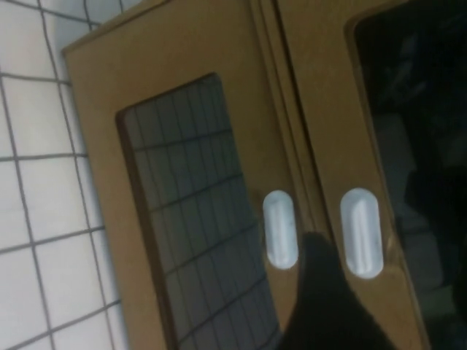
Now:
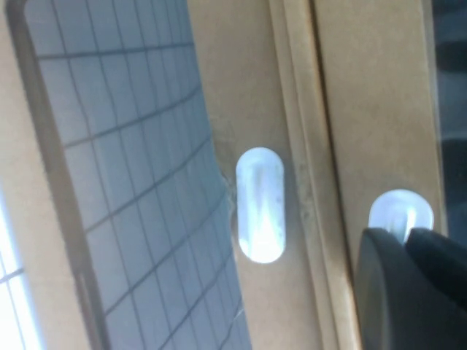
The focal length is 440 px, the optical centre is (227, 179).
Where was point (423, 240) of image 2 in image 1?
on the gripper
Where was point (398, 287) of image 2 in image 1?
on the gripper
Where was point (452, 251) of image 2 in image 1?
on the gripper
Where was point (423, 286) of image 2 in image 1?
on the gripper
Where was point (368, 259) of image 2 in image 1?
on the gripper
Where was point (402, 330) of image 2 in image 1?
on the gripper
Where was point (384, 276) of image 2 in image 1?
on the gripper
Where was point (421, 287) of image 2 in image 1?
on the gripper
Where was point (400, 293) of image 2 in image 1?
on the gripper
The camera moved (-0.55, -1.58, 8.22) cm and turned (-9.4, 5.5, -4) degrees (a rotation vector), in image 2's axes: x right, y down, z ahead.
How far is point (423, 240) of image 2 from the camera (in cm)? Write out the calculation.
In image 1: it moves with the camera, so can't triangulate
Estimated depth ~ 10.5 cm
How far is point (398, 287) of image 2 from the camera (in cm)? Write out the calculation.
In image 1: it moves with the camera, so can't triangulate
Estimated depth ~ 8.5 cm
